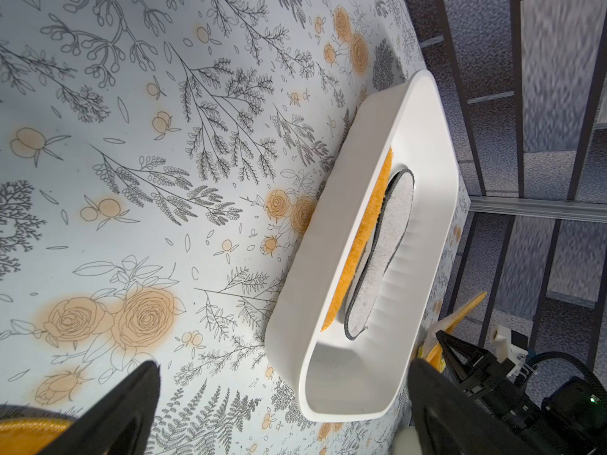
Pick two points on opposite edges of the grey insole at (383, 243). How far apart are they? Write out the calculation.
Actual span ≈ 25.2 cm
Edge pixels: (352, 339), (408, 170)
Apparent span = √((408 - 352)² + (339 - 170)²) = 178 px
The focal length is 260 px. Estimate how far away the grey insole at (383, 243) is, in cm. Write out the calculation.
Depth = focal length · actual span / apparent span = 260 · 25.2 / 178 = 36.8 cm
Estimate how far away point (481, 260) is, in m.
0.743
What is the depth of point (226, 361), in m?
0.238
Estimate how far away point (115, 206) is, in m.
0.161
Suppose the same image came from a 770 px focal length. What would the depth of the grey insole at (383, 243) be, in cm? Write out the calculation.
Depth = focal length · actual span / apparent span = 770 · 25.2 / 178 = 109.0 cm
